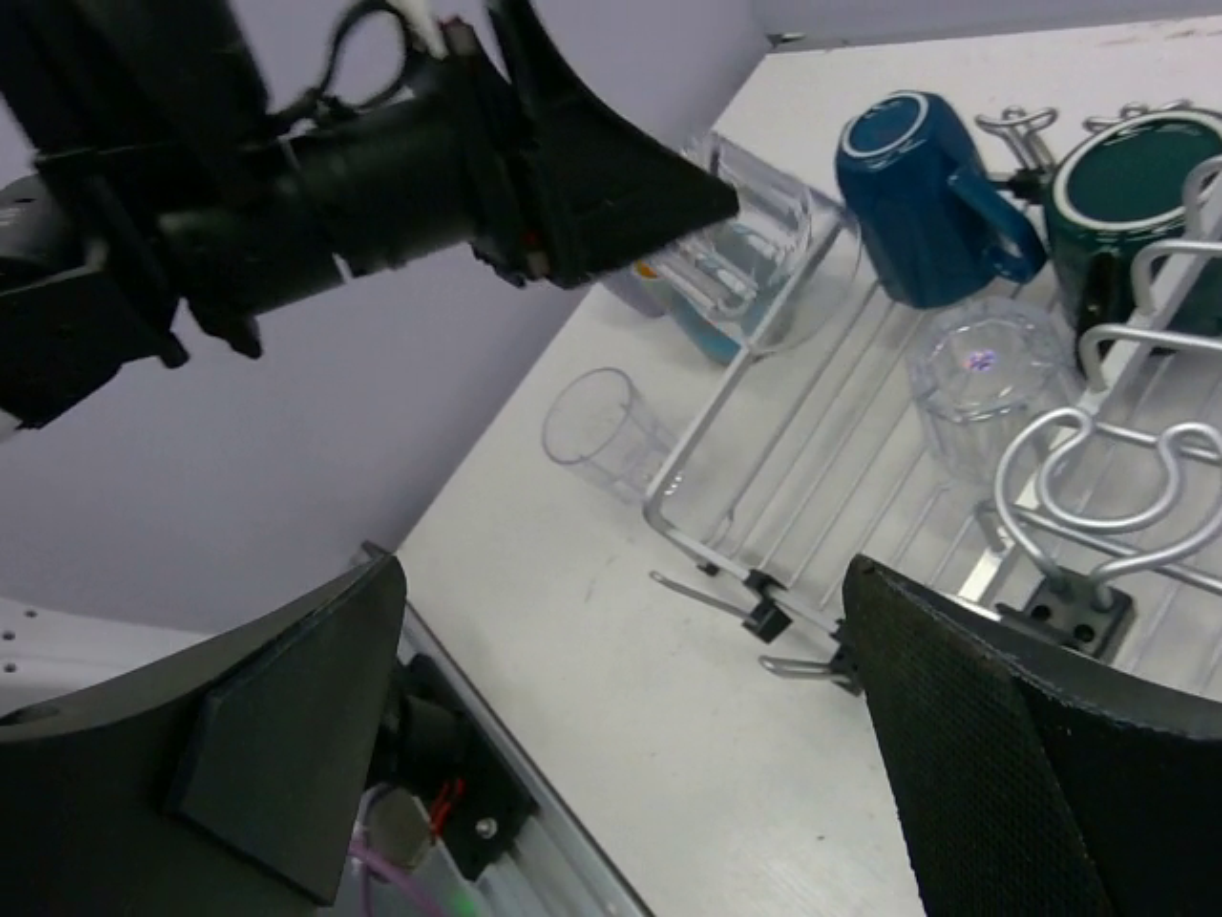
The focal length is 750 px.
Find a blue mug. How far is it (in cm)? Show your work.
Location: (940, 230)
Edge pixels: (862, 115), (979, 288)
Span in the image = √((979 − 862)² + (288 − 115)²) = 209 px
Real span ≈ 12.1 cm
Depth = focal length × real span ÷ span in the image = 750 × 12.1 ÷ 209 = 43.4 cm
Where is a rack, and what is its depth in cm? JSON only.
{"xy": [804, 463], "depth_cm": 52.9}
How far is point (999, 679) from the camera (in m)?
0.087
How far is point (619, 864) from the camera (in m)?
0.460
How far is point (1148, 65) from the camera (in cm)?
52.2
